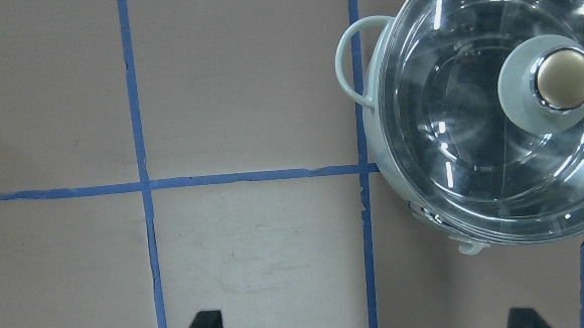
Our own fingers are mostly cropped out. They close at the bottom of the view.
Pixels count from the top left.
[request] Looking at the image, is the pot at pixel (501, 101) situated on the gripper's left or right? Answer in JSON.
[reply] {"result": "right"}
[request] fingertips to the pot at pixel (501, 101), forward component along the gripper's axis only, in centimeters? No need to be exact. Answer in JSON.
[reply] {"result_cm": 20}
